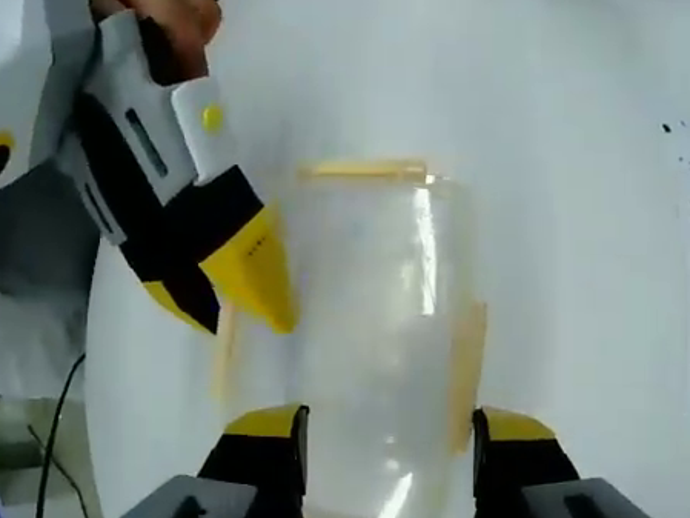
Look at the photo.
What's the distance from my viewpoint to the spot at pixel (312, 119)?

25.4 cm

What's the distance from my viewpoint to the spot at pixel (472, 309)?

18.6 cm

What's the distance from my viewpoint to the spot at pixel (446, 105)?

22.5 cm

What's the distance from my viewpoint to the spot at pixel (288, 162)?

24.8 cm

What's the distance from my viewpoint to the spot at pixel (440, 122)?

22.2 cm

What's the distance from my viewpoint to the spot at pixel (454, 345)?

18.4 cm

